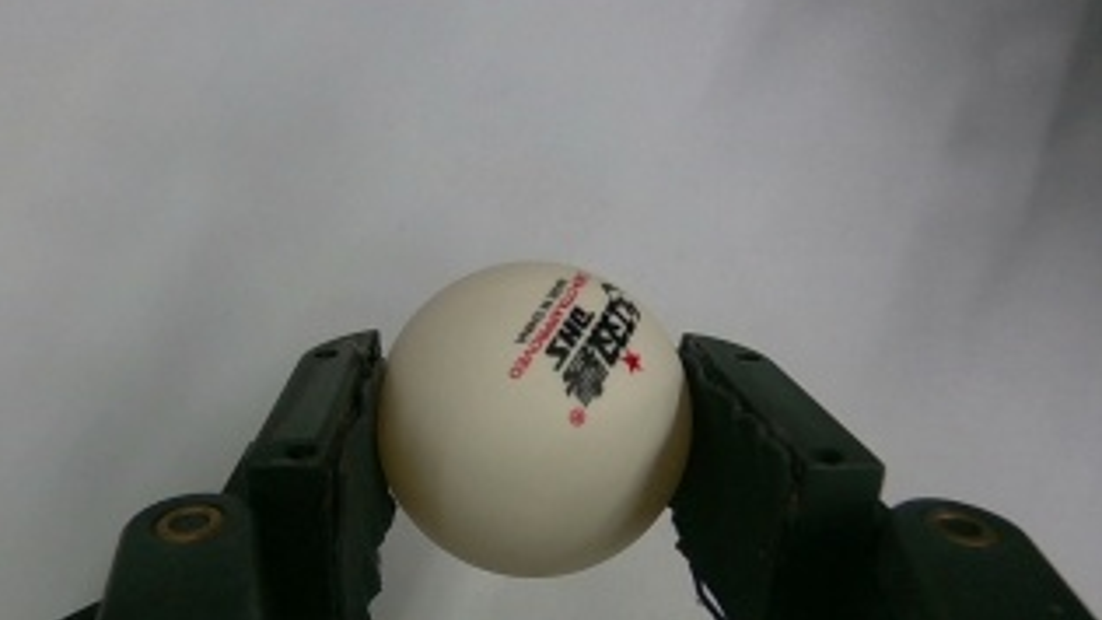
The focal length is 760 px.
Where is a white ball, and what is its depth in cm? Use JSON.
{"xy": [533, 422], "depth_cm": 7.5}
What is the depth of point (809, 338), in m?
0.19
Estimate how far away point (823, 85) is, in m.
0.21
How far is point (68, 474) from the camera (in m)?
0.17
